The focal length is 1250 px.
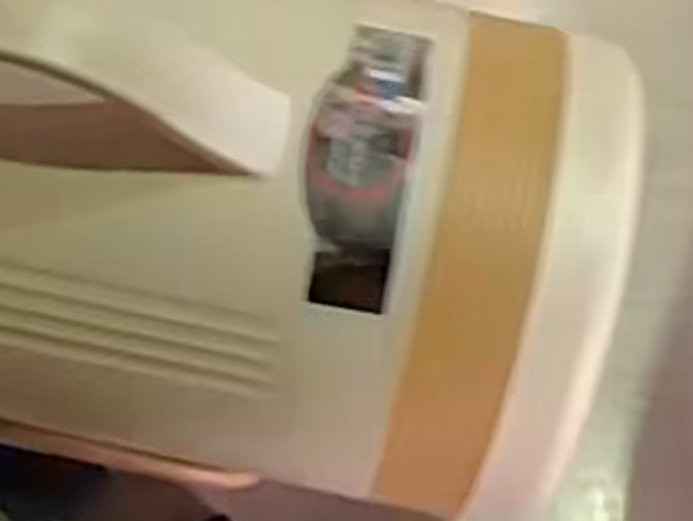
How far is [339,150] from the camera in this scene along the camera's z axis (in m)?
0.332

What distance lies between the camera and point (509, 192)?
334 mm

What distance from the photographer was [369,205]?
0.330m

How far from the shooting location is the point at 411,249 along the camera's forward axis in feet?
1.078

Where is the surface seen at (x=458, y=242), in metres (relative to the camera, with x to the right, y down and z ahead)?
(0.030, -0.004, 0.329)

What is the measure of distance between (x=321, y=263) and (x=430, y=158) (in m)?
0.040

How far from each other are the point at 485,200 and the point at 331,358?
0.194ft

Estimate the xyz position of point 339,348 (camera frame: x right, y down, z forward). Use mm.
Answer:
(-2, 24, 335)

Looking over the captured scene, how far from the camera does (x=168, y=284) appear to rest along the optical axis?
1.137ft

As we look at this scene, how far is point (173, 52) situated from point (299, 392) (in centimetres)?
9.7

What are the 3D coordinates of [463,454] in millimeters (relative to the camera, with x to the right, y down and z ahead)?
(33, 55, 347)

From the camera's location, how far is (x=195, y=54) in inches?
12.73

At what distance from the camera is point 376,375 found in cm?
33.8

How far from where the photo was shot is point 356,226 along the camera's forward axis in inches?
12.98

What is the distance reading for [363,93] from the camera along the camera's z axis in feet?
1.108

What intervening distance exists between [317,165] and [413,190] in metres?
0.026
